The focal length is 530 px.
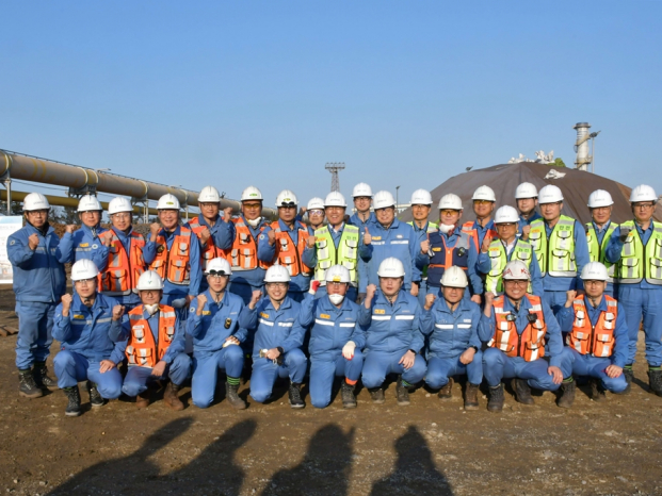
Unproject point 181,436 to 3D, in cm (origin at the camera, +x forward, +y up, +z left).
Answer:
(493, -176, 139)

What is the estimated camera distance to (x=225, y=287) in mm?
6289

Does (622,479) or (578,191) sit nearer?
(622,479)

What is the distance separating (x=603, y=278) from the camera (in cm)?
629

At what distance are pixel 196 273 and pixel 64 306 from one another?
169cm

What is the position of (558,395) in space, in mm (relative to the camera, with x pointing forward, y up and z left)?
(6309, -1726, -2652)

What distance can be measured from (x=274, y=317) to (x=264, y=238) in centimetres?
124

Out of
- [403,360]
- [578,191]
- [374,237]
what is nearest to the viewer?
[403,360]

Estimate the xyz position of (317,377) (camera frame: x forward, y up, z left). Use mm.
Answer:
(5924, -1437, 155)

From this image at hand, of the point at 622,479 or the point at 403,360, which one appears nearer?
the point at 622,479

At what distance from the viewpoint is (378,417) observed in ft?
18.1

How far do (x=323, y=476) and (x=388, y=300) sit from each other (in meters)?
2.42

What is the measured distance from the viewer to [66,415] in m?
5.50

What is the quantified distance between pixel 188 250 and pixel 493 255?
12.8ft

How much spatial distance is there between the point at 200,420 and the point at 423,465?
7.58 ft

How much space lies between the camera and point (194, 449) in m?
4.63

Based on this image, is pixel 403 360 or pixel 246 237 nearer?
pixel 403 360

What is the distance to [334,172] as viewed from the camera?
185 ft

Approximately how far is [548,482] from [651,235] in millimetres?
4103

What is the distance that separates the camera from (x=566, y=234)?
22.4 ft

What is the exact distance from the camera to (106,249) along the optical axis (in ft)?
20.8

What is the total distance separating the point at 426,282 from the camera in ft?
22.7

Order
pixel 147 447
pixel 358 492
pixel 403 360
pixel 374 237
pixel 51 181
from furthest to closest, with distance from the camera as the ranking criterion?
1. pixel 51 181
2. pixel 374 237
3. pixel 403 360
4. pixel 147 447
5. pixel 358 492
